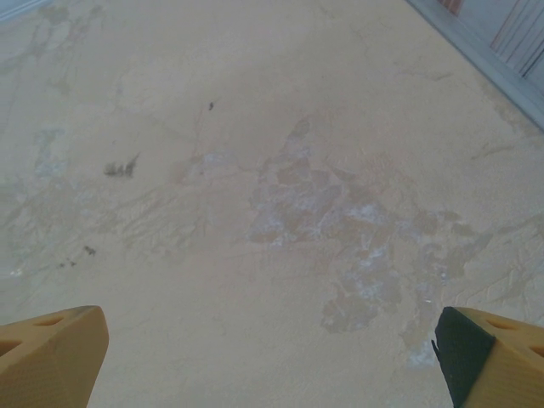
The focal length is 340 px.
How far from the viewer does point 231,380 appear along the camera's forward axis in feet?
0.73

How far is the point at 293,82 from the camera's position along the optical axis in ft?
1.01

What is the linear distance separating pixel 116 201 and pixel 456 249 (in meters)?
0.27

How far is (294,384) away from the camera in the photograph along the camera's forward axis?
218 mm

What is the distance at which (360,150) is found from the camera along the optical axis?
275mm

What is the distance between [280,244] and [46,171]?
0.756 feet

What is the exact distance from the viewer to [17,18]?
0.40 meters

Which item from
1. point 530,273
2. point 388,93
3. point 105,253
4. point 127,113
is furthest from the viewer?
point 127,113

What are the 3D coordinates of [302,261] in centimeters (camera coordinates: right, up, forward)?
(2.4, -4.4, 24.7)

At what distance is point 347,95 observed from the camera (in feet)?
0.97

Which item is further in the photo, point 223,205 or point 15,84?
point 15,84

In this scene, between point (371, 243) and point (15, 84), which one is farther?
point (15, 84)

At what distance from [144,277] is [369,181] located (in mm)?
191

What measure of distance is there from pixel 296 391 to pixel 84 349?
6.67 inches

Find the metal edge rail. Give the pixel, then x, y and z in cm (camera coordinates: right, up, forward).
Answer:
(484, 59), at (19.6, 12.9, 30.2)

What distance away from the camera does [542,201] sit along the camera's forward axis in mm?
241

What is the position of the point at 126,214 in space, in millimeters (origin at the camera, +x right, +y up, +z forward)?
(-121, -11, 281)

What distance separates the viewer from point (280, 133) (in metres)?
0.29
